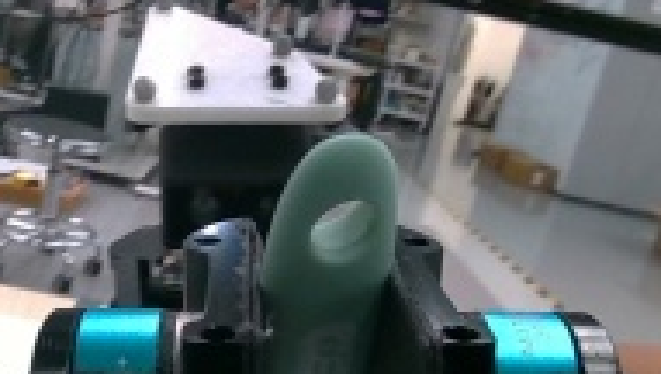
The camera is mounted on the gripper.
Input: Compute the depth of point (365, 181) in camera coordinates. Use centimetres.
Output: It's roughly 8.5 cm from the lens.
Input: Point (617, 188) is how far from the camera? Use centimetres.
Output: Approximately 498.0 cm.
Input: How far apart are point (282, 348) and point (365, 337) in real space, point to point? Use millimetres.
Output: About 12 mm apart.
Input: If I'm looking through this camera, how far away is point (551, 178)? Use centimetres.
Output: 506.7 cm or so.
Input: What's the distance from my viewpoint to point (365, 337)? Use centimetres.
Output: Close to 10.7 cm.
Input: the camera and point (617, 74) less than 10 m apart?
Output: yes
